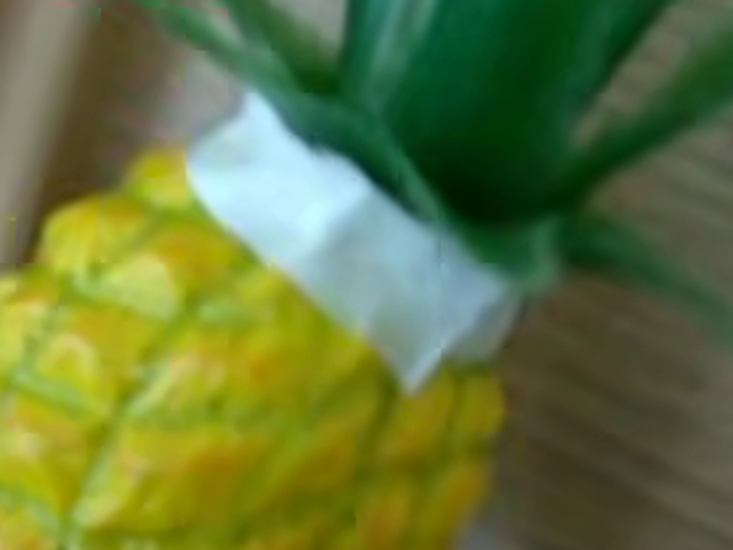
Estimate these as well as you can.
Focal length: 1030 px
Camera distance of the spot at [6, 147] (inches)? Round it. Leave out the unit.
5

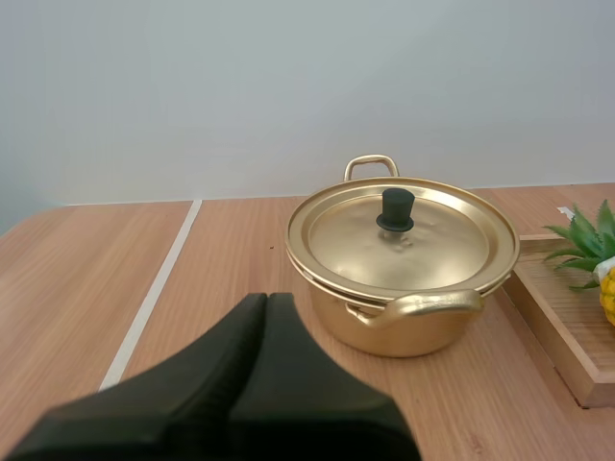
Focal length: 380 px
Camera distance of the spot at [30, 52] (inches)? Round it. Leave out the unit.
16

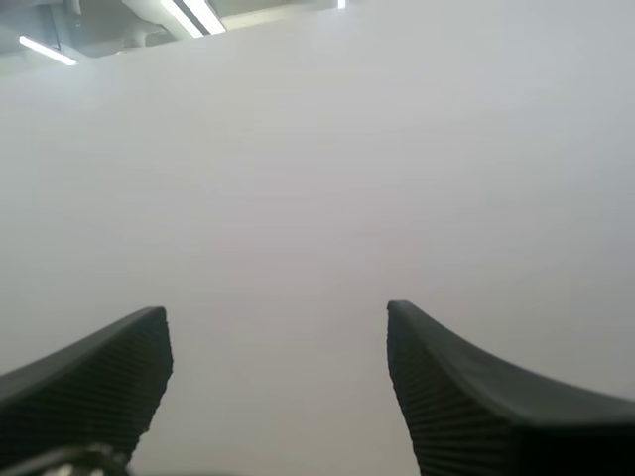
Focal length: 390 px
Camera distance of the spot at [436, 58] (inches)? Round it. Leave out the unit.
15

